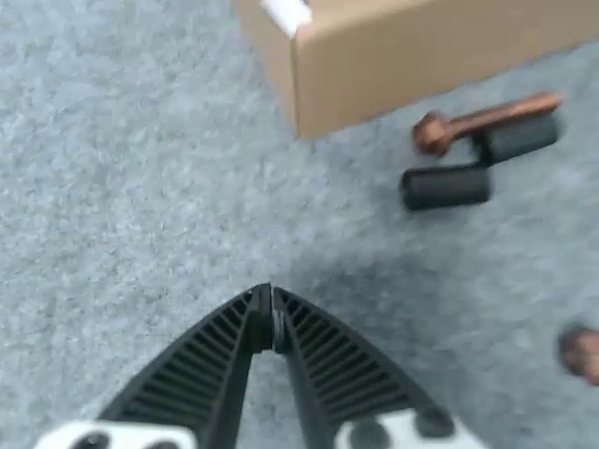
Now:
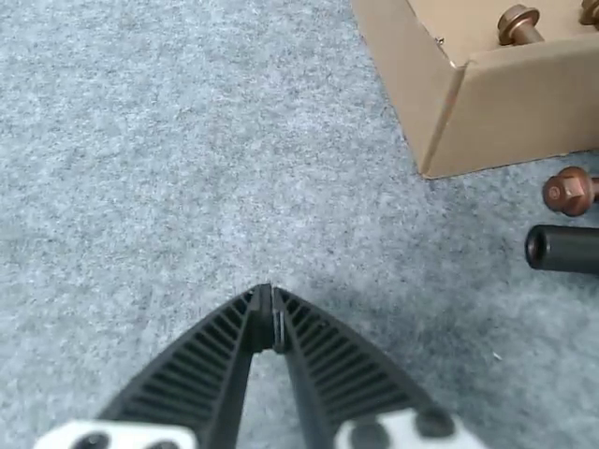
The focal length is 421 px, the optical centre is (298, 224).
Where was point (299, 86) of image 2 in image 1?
[175, 69]
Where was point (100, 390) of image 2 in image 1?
[19, 402]
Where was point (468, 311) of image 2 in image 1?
[355, 259]
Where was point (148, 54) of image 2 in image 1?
[14, 56]
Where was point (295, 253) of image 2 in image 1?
[191, 235]
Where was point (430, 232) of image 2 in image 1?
[314, 193]
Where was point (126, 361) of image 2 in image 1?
[41, 369]
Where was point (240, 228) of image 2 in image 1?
[134, 221]
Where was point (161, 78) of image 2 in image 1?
[32, 80]
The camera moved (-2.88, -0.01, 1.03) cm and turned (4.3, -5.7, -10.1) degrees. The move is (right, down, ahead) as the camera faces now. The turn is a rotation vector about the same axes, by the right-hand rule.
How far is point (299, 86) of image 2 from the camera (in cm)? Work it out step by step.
Same point in image 1: (175, 69)
Lens distortion: small
With the camera's turn undone = (175, 69) rotated by (-4.3, 5.7, 10.1) degrees = (246, 92)
Shift in x = 246 - 299 = -53 px
Pixels from centre = 246 - 298 = -52 px
Depth = (focal length * move right - pixels from centre * move ahead) / shift = (421 * (-2.88) - (-52) * 1.03) / (-53) = (-1212.48 - (-53.56)) / (-53) = -1158.92 / (-53) = 21.9 cm
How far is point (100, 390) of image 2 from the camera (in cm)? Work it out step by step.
Same point in image 1: (19, 402)
Lens distortion: small
With the camera's turn undone = (19, 402) rotated by (-4.3, 5.7, 10.1) degrees = (41, 381)
Shift in x = 41 - 100 = -59 px
Pixels from centre = 41 - 298 = -257 px
Depth = (focal length * move right - pixels from centre * move ahead) / shift = (421 * (-2.88) - (-257) * 1.03) / (-59) = (-1212.48 - (-264.71)) / (-59) = -947.77 / (-59) = 16.1 cm
